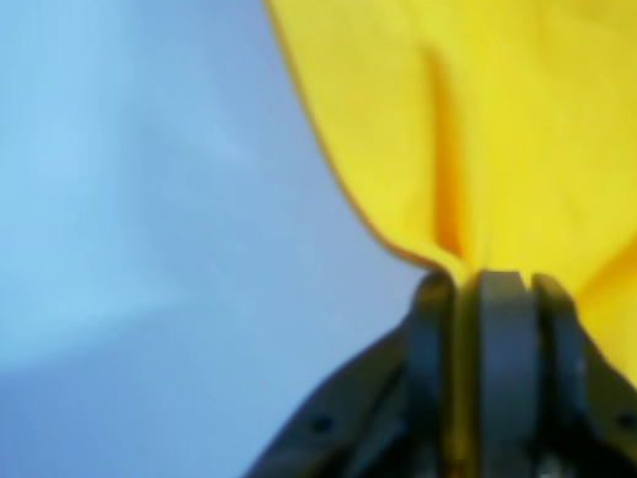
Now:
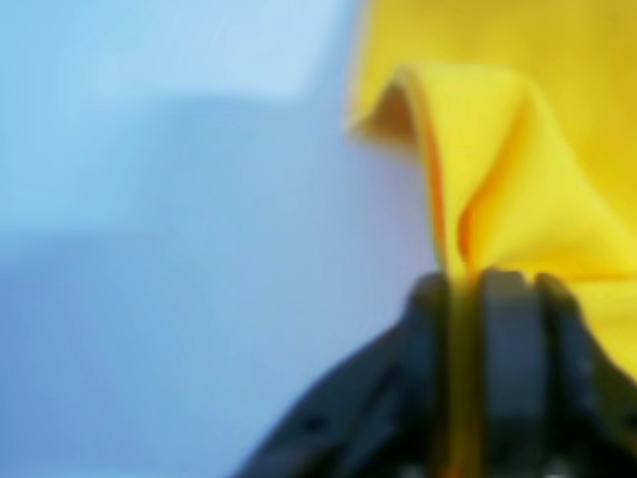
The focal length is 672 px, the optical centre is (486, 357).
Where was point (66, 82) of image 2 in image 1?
[52, 92]
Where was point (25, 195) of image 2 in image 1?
[40, 209]
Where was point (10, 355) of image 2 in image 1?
[58, 365]
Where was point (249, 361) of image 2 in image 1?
[261, 323]
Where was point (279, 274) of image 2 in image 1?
[269, 229]
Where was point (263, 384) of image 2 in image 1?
[277, 343]
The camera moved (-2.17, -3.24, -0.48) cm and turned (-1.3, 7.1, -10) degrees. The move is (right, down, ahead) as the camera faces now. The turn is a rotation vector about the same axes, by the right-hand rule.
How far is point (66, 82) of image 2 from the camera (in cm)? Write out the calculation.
In image 1: (52, 92)
Lens distortion: small
Corrected for the turn = (52, 92) rotated by (1.3, -7.1, 10) degrees = (-20, -38)
Parallax in y = -38 - 82 = -120 px
Pixels from centre = -38 - 357 = -395 px
Depth = (focal length · move down - pixels from centre · move ahead) / parallax = (672 · (-3.24) - (-395) · (-0.48)) / (-120) = (-2177.28 - 189.6) / (-120) = -2366.88 / (-120) = 19.7 cm
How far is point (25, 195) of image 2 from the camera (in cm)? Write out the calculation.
In image 1: (40, 209)
Lens distortion: small
Corrected for the turn = (40, 209) rotated by (1.3, -7.1, 10) degrees = (-56, 87)
Parallax in y = 87 - 195 = -108 px
Pixels from centre = 87 - 357 = -270 px
Depth = (focal length · move down - pixels from centre · move ahead) / parallax = (672 · (-3.24) - (-270) · (-0.48)) / (-108) = (-2177.28 - 129.6) / (-108) = -2306.88 / (-108) = 21.4 cm
